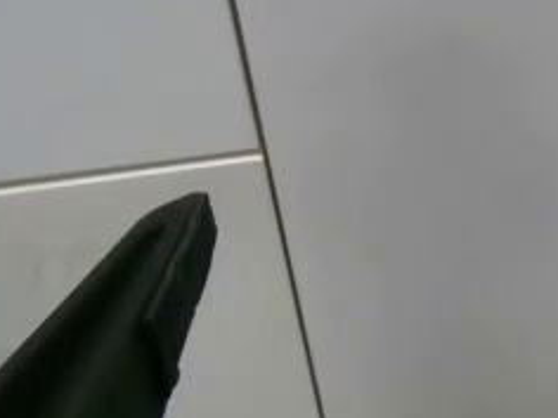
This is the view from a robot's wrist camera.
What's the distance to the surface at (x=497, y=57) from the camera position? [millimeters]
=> 296
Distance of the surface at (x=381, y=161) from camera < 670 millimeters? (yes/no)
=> yes
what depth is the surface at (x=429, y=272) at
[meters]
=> 0.363
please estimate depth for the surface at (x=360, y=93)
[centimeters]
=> 30.6
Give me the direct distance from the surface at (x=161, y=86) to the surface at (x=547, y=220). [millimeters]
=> 175
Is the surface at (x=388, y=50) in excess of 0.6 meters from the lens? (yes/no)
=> no
